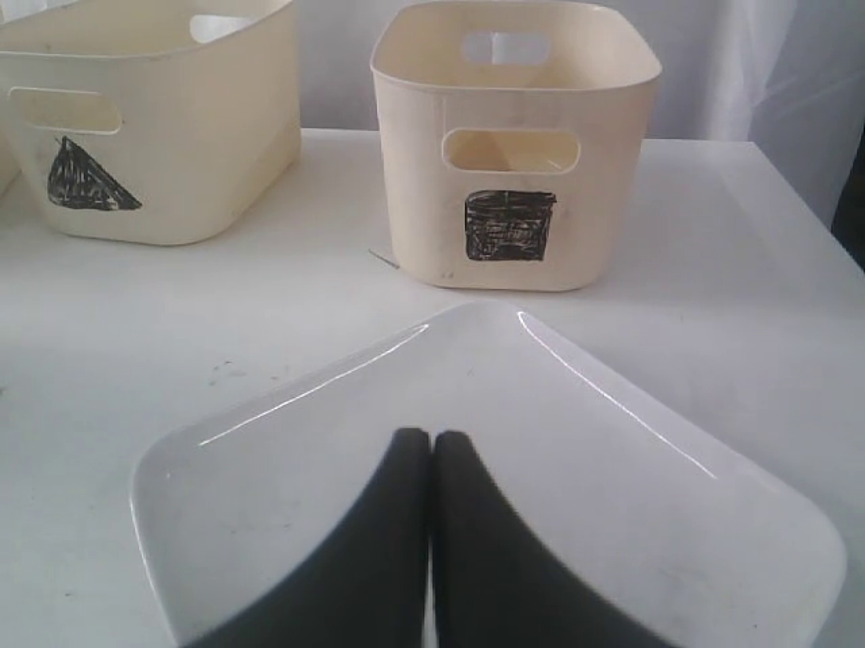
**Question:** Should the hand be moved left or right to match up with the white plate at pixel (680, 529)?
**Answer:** Right!

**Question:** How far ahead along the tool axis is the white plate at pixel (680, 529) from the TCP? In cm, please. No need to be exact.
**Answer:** Close to 14 centimeters.

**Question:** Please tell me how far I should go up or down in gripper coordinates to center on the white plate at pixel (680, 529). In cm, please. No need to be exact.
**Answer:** It's 13 centimeters down in the gripper's frame.

